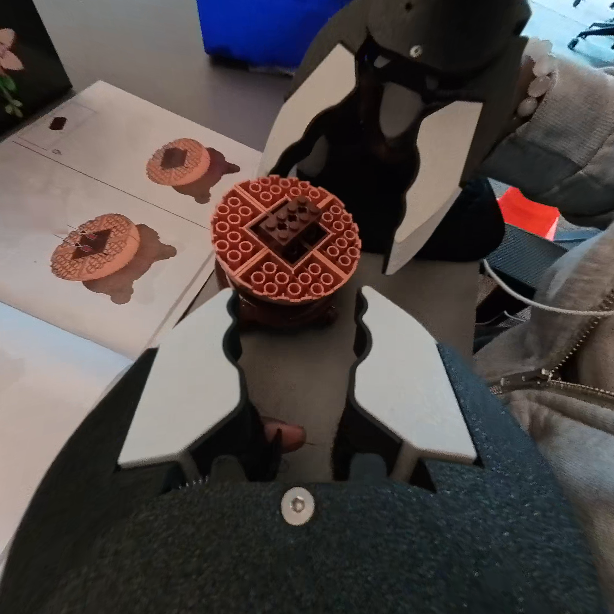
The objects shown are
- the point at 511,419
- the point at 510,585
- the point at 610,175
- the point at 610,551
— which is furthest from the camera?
the point at 610,175

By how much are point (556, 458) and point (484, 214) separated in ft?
0.606

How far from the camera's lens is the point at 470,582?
42 millimetres

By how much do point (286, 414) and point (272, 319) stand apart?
0.055m

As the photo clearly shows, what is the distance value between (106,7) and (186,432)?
44.4 cm

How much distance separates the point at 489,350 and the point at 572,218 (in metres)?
0.144

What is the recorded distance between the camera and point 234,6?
0.248m

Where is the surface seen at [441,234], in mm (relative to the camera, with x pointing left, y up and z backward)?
(-104, 56, -227)

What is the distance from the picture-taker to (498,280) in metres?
0.225

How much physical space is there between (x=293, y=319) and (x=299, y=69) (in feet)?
0.463

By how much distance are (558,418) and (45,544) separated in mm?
224

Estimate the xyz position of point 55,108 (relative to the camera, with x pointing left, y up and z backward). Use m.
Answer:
(0.200, 0.157, -0.218)

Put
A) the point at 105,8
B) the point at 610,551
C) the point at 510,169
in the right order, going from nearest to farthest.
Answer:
1. the point at 610,551
2. the point at 510,169
3. the point at 105,8

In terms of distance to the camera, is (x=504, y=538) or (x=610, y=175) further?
(x=610, y=175)

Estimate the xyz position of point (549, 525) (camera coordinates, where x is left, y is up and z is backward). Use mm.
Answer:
(-42, -39, -51)

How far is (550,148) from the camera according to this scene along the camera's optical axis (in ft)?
0.701

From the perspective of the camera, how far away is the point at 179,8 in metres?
0.317

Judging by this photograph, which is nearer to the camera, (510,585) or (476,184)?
(510,585)

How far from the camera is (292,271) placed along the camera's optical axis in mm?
139

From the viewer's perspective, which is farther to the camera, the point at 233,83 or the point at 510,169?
the point at 233,83

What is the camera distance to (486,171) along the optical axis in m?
0.256

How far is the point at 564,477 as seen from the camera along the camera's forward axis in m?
0.149

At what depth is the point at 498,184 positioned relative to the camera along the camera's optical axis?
4.911ft
